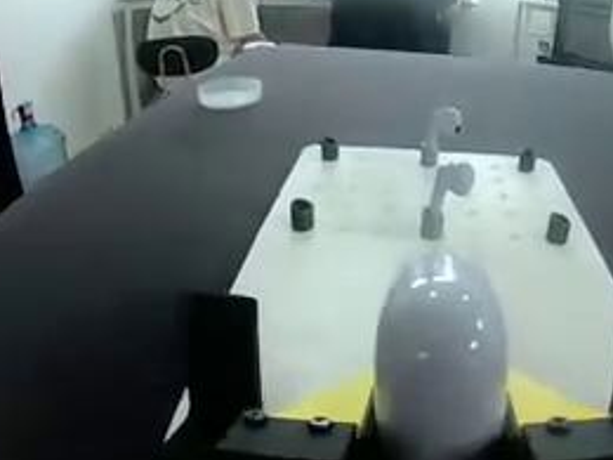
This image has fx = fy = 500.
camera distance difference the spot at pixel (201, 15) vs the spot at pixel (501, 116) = 1.20m
